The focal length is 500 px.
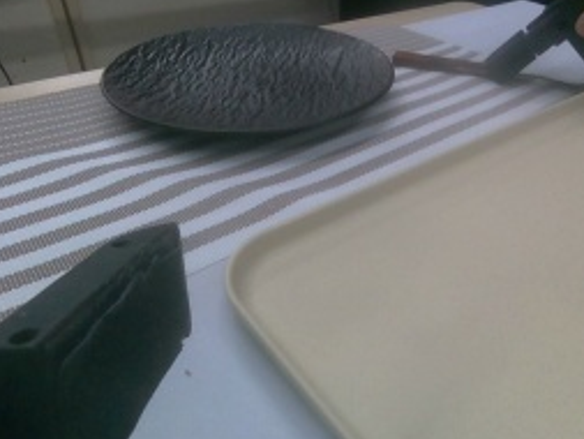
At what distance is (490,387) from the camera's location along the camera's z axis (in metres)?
0.177

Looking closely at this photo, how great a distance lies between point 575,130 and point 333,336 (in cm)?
24.8

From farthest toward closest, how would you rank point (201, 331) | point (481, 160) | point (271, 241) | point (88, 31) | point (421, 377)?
1. point (88, 31)
2. point (481, 160)
3. point (271, 241)
4. point (201, 331)
5. point (421, 377)

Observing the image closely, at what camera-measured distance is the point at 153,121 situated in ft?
1.040

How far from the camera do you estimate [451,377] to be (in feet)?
0.594

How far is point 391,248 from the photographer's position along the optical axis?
24.0cm

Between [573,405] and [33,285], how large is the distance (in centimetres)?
22.7

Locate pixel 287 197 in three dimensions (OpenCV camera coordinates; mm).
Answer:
(-2, -12, 283)

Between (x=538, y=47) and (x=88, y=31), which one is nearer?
(x=538, y=47)

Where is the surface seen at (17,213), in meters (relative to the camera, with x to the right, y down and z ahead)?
(-0.140, -0.003, 0.283)

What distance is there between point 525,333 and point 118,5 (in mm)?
1528

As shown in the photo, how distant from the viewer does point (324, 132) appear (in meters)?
0.343

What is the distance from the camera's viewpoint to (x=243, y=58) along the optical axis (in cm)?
42.9

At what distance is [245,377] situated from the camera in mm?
191

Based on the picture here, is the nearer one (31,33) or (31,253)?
(31,253)

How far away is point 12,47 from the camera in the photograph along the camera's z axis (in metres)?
1.357

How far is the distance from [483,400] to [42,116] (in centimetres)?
34.4
